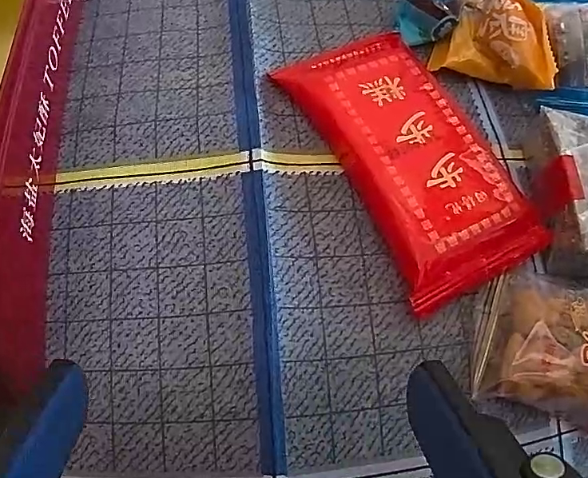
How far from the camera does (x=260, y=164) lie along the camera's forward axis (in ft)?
0.565

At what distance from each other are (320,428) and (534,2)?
18.6cm

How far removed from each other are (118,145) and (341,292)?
97 millimetres

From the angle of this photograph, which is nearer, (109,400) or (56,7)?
(109,400)

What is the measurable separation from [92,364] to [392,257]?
10.5cm

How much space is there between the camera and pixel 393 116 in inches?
6.80

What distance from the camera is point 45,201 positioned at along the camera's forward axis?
0.503 feet

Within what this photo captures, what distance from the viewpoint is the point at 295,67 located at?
0.188 meters

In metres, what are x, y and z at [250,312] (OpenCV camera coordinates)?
(-0.014, 0.023, 0.153)

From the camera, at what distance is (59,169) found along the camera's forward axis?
16.9 centimetres

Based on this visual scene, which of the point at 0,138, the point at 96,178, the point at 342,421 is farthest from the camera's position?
the point at 96,178

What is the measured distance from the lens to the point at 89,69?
0.187 meters

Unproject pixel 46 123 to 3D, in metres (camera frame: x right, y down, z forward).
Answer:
(-0.087, -0.042, 0.156)

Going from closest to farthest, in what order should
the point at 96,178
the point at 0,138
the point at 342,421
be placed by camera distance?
the point at 0,138, the point at 342,421, the point at 96,178

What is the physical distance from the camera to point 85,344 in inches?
5.74

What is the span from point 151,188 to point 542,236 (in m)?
0.142

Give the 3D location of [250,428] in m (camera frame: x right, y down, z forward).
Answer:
(-0.012, 0.057, 0.139)

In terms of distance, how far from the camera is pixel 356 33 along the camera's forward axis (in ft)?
0.667

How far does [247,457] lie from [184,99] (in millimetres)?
132

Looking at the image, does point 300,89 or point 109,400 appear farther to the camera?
point 300,89

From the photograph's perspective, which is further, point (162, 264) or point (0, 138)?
point (162, 264)

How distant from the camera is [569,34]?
6.64 inches
